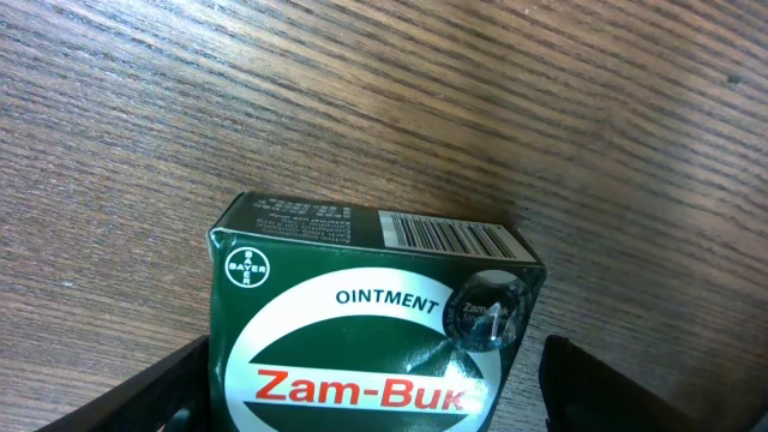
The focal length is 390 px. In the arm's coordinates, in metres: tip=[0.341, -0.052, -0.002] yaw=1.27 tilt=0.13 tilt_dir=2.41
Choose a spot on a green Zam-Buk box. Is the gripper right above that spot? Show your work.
Green Zam-Buk box: at (372, 300)
Going straight down, the gripper lands at: (381, 354)
Error right in the image ~ -0.003 m
Error up in the image ~ 0.026 m
Image right, in the arm's axes = (cos(yaw), sin(yaw)) = (cos(1.27), sin(1.27)) = (0.296, 0.955)
Image up, in the arm's axes = (-sin(yaw), cos(yaw)) = (-0.955, 0.296)
Move = error right * image right + error up * image up = -0.003 * (0.296, 0.955) + 0.026 * (-0.955, 0.296) = (-0.026, 0.005) m
Target = tip + move = (0.341, -0.052) + (-0.026, 0.005) = (0.315, -0.047) m
Distance to move = sqrt((-0.026)**2 + 0.005**2) = 0.026 m
Lined up (within 0.02 m)? 0.026 >= 0.02, so no
